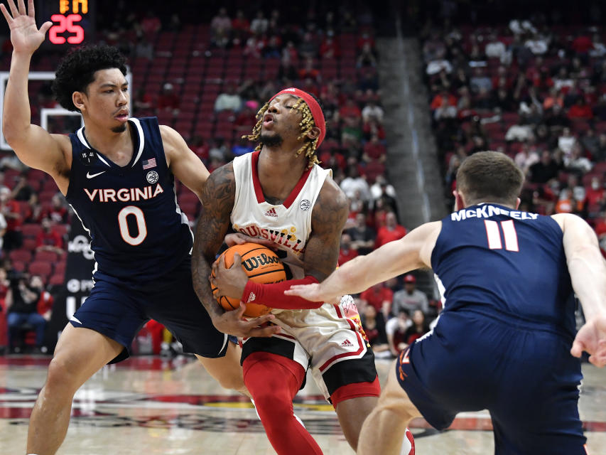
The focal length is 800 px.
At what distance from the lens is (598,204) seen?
45.1ft

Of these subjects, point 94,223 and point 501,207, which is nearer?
point 501,207

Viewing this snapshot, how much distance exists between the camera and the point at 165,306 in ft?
13.6

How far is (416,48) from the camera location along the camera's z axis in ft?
69.6

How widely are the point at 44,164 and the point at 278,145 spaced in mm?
1165

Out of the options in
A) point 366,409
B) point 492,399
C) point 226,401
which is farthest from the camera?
point 226,401

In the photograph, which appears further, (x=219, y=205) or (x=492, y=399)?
(x=219, y=205)

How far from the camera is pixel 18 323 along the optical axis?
11.9 metres

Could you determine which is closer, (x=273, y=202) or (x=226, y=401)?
(x=273, y=202)

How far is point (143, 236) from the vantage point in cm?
409

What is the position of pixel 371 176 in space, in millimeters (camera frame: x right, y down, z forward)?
(1296, -956, 15140)

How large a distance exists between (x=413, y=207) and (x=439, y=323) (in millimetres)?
12847

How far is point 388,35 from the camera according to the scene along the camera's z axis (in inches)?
862

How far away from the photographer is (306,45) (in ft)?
63.1

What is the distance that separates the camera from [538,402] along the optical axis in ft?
9.02

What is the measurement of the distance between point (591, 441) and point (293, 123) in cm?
317

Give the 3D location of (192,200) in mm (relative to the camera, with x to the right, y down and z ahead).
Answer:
(-2073, -498, 14999)

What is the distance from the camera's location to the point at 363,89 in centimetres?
1787

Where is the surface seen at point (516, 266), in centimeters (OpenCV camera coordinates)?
(77, 14, 290)

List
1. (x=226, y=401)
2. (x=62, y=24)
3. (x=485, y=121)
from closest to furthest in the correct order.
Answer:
(x=226, y=401)
(x=62, y=24)
(x=485, y=121)

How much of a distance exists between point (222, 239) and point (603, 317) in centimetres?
198

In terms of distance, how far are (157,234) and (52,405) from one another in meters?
0.98

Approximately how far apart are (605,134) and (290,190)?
13886 millimetres
